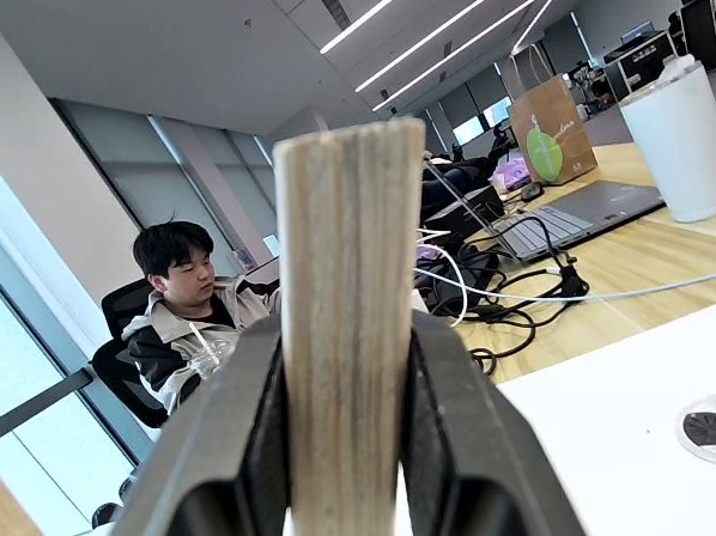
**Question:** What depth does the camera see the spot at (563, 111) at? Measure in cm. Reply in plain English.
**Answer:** Measured from the camera, the spot at (563, 111) is 104.1 cm away.

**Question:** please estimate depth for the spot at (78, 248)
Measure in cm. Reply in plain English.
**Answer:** The spot at (78, 248) appears at a camera distance of 150.6 cm.

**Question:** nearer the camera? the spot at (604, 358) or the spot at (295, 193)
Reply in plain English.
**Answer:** Measured from the camera, the closer of the spot at (604, 358) and the spot at (295, 193) is the spot at (295, 193).

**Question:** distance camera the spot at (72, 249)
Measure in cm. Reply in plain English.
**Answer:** The range from the camera to the spot at (72, 249) is 148.1 cm.

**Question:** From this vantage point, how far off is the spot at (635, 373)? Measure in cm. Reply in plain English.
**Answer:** The image puts the spot at (635, 373) at a depth of 28.7 cm.

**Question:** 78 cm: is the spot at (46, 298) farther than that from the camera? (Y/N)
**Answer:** Y

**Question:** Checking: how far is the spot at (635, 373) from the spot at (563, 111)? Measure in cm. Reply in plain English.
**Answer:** Going straight from the spot at (635, 373) to the spot at (563, 111) covers 97.0 cm.

